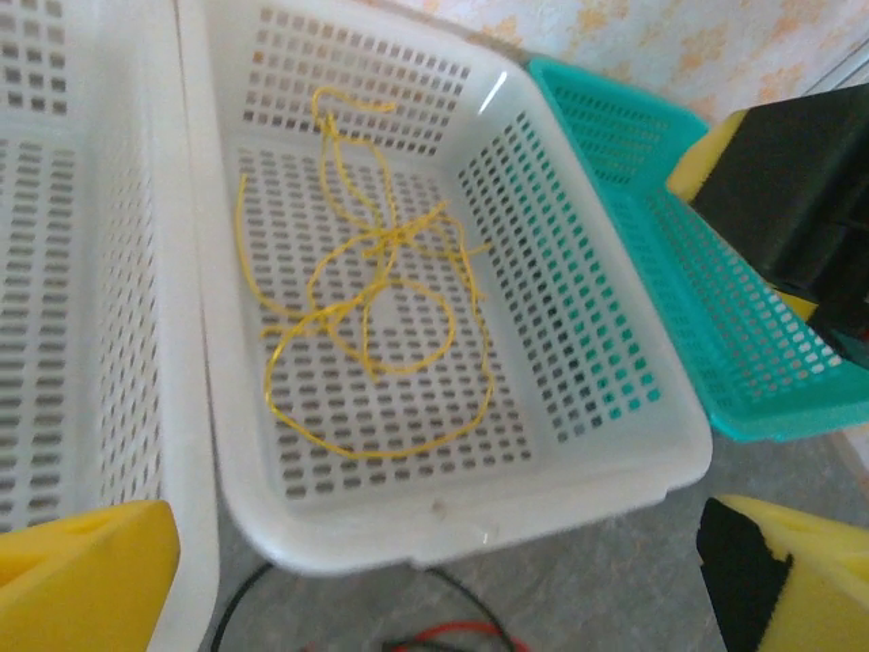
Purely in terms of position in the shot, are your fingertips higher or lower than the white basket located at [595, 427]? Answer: lower
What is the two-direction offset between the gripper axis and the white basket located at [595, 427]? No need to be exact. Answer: 0.10 m to the right / 0.14 m down
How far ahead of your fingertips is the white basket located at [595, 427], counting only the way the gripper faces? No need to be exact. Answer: 0.22 m
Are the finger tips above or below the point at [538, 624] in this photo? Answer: above
